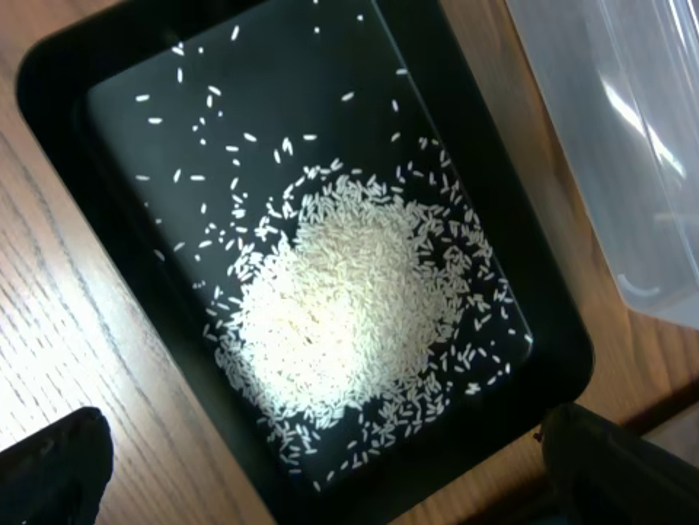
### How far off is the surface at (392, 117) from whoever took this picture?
It's 25.7 centimeters away.

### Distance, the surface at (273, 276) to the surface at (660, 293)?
About 21.6 centimeters.

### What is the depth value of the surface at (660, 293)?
The depth is 27.3 centimeters.

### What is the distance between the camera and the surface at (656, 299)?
27.9 centimeters from the camera.

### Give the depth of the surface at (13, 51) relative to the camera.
It's roughly 21.3 centimeters from the lens.

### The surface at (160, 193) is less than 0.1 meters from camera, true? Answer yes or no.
no

